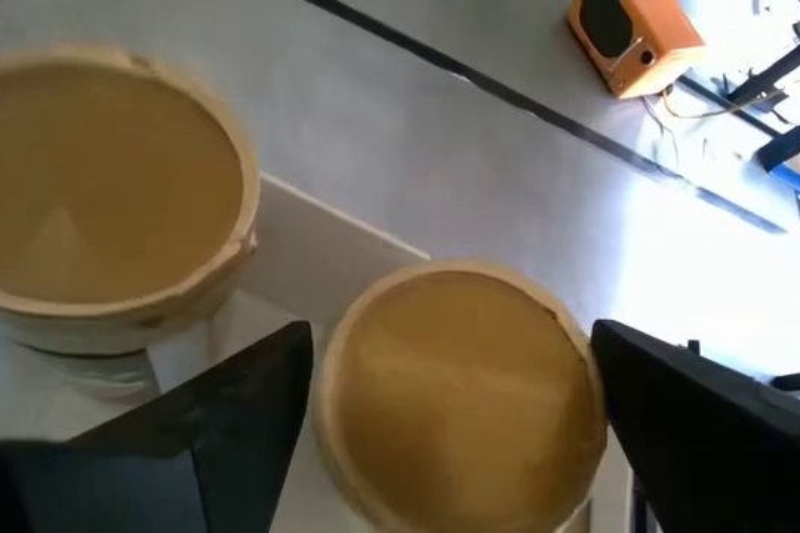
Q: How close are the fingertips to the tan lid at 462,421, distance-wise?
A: 17 millimetres.
